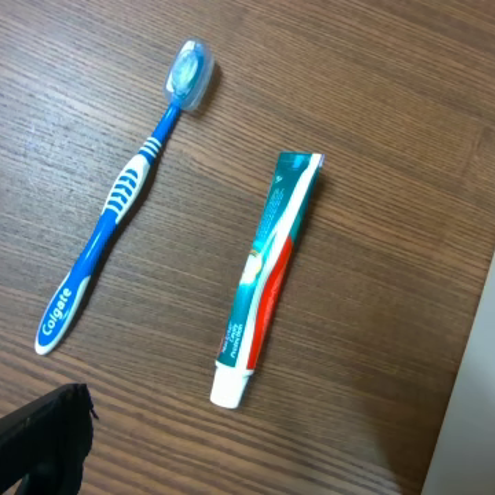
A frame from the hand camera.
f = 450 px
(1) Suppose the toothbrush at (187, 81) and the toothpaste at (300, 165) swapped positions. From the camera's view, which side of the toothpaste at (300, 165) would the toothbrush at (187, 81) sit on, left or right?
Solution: Right
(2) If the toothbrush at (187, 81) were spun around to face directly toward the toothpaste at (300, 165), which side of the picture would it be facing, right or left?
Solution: Right
